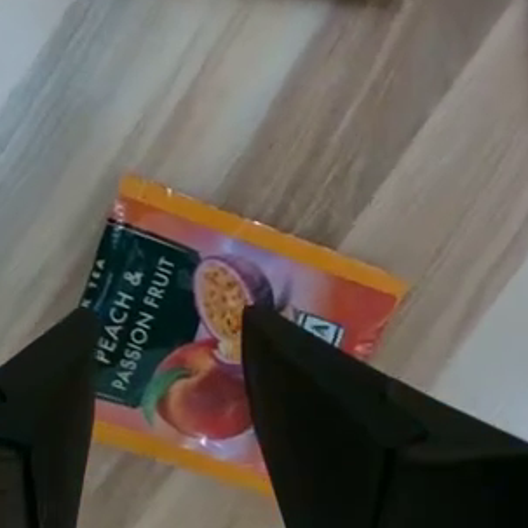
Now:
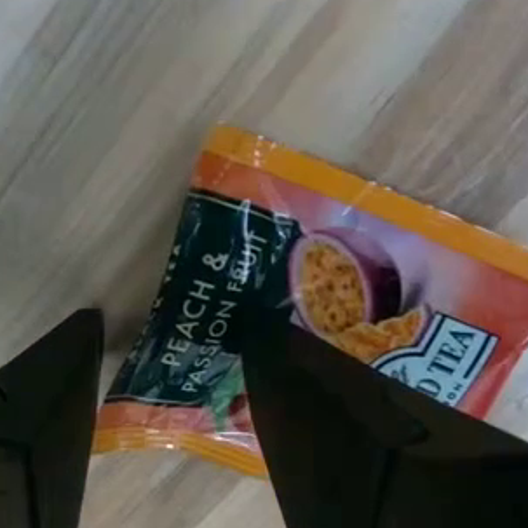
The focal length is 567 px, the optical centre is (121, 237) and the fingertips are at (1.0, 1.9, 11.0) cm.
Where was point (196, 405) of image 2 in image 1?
[126, 402]
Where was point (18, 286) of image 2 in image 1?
out of view
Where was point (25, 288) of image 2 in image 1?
out of view
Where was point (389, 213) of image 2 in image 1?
[260, 241]
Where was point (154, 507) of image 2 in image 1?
[98, 506]
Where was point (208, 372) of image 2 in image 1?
[134, 373]
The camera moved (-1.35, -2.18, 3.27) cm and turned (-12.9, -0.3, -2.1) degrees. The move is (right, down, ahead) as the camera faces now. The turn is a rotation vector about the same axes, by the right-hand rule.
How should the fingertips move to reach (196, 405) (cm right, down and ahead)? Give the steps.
In image 1: (126, 402)
Lens distortion: small
With the camera's turn undone = (126, 402) rotated by (12.9, 0.3, 2.1) degrees = (125, 270)
Parallax in y = 270 − 405 = -135 px
Pixels from centre = 270 − 237 = 33 px
Depth = (focal length × move down − pixels from centre × move ahead) / parallax = (567 × (-2.18) − 33 × 3.27) / (-135) = (-1236.06 − 107.91) / (-135) = -1343.97 / (-135) = 10.0 cm
Right of the camera = (x − centre x) × depth / focal length = (196 − 121) × 10.0 / 567 = 1.3 cm
Down from the camera = (y − centre y) × depth / focal length = (405 − 237) × 10.0 / 567 = 3.0 cm
Offset = (right, down, depth) − fingertips = (1.3, 3.0, 10.0) − (1.0, 1.9, 11.0) = (0.3, 1.1, -1.0) cm
Would closing now pinch that exact spot? yes
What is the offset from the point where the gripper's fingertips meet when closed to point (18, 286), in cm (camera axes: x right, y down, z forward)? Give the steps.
In image 1: out of view, so can't triangulate
Estimated depth ≈ 9.4 cm
Right of the camera = (x − centre x) × depth / focal length = (18 − 121) × 9.4 / 567 = -1.7 cm
Down from the camera = (y − centre y) × depth / focal length = (286 − 237) × 9.4 / 567 = 0.8 cm
Offset = (right, down, depth) − fingertips = (-1.7, 0.8, 9.4) − (1.0, 1.9, 11.0) = (-2.7, -1.1, -1.6) cm
Would closing now pinch that exact spot? maybe
